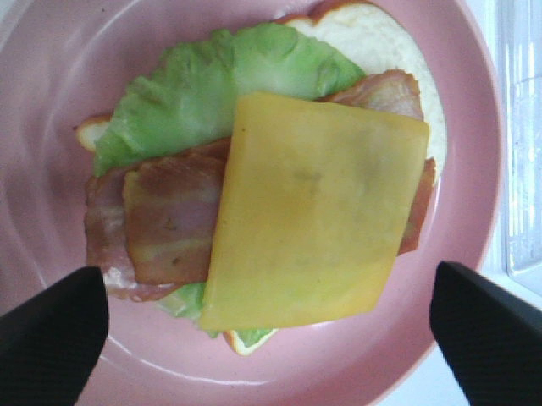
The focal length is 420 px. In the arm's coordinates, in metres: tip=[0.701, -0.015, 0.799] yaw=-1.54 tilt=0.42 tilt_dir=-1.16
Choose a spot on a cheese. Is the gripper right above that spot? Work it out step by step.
Cheese: pixel (323, 175)
Spot straight below the gripper: (237, 259)
Offset right in the picture ≈ 0.032 m
Offset up in the picture ≈ 0.028 m
Picture right, in the arm's axes = (cos(yaw), sin(yaw)) = (cos(-1.54), sin(-1.54)) = (0.031, -1.000)
Picture up, in the arm's axes = (-sin(yaw), cos(yaw)) = (1.000, 0.031)
Move = offset right * picture right + offset up * picture up = 0.032 * (0.031, -1.000) + 0.028 * (1.000, 0.031) = (0.029, -0.031) m
New position = tip + move = (0.701, -0.015) + (0.029, -0.031) = (0.730, -0.046) m
Length of the move = sqrt(0.029^2 + (-0.031)^2) = 0.042 m
Lined up (within 0.02 m)? 0.042 >= 0.02, so no
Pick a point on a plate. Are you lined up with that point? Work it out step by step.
Plate: pixel (70, 55)
Spot straight below the gripper: (237, 259)
Offset right in the picture ≈ -0.048 m
Offset up in the picture ≈ 0.068 m
Picture right, in the arm's axes = (cos(yaw), sin(yaw)) = (cos(-1.54), sin(-1.54)) = (0.031, -1.000)
Picture up, in the arm's axes = (-sin(yaw), cos(yaw)) = (1.000, 0.031)
Move = offset right * picture right + offset up * picture up = -0.048 * (0.031, -1.000) + 0.068 * (1.000, 0.031) = (0.067, 0.050) m
New position = tip + move = (0.701, -0.015) + (0.067, 0.050) = (0.768, 0.035) m
Length of the move = sqrt(0.067^2 + 0.050^2) = 0.084 m
Lined up (within 0.02 m)? 0.084 >= 0.02, so no
